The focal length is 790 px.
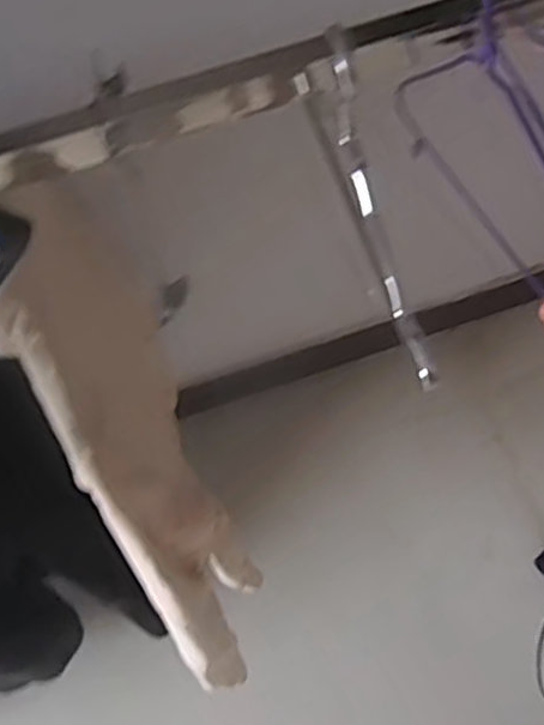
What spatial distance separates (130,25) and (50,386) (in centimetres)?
46.0

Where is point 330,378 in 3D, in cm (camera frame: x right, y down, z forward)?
(12.2, 3.6, 159.3)

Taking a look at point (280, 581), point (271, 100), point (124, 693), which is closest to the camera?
point (271, 100)

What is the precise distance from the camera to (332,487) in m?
1.597

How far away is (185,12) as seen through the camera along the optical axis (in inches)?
36.47

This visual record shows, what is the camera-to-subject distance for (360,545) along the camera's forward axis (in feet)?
5.146

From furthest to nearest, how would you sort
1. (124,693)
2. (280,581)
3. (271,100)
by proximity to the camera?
(280,581)
(124,693)
(271,100)

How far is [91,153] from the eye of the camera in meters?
0.854

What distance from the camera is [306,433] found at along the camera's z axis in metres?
1.618

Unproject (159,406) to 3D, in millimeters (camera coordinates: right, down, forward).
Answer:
(-138, 61, 1034)

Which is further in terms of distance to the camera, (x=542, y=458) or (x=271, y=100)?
(x=542, y=458)

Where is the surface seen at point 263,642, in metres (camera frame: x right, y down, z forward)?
(-0.016, 0.564, 1.542)

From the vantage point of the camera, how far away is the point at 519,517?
4.756 ft

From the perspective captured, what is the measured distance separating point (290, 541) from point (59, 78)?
3.235 feet

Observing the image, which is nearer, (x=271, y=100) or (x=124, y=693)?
(x=271, y=100)

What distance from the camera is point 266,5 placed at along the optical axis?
0.911 meters

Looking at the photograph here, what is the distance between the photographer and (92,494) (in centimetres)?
65.6

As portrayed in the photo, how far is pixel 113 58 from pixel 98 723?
3.395 feet

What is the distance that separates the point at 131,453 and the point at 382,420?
92.7cm

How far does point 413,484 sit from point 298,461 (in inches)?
9.54

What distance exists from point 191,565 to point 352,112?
0.494 meters

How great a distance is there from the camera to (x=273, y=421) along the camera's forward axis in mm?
1638
